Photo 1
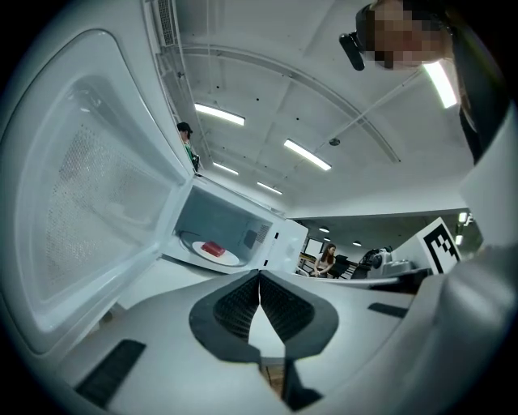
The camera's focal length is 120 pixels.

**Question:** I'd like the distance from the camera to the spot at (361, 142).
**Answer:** 2.18m.

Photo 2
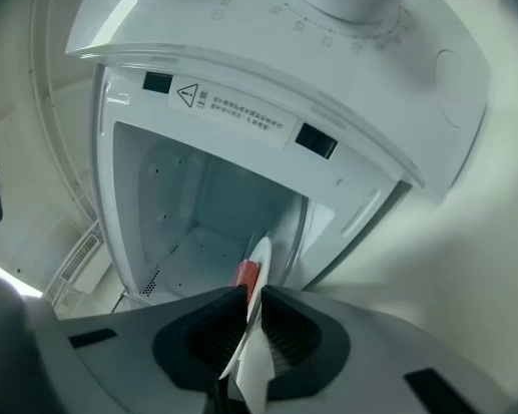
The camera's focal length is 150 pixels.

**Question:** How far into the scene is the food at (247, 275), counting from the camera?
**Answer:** 0.15m.

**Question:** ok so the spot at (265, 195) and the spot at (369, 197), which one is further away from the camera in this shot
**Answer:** The spot at (265, 195).

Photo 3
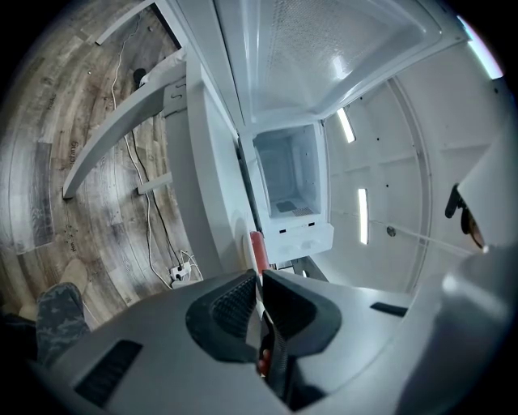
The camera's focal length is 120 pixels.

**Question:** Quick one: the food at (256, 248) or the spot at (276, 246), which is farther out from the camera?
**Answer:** The spot at (276, 246).

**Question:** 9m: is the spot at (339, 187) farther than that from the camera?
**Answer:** No.

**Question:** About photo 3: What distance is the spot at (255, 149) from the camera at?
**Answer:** 0.32m.

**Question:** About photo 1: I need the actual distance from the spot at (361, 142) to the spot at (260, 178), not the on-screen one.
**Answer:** 4.60m.

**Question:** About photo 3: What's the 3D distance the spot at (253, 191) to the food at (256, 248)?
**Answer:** 0.21m.

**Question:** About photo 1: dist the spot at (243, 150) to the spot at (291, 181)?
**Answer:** 2.51m.

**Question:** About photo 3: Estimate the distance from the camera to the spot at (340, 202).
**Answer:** 4.01m.

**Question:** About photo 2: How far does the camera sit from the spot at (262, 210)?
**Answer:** 0.39m.

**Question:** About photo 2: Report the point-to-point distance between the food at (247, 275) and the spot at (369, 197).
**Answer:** 0.13m.

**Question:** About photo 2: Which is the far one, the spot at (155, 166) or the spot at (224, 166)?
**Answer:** The spot at (224, 166).

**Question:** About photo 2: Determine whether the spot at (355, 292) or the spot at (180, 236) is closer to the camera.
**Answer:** The spot at (355, 292).

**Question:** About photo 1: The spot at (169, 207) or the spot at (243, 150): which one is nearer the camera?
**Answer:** The spot at (169, 207).

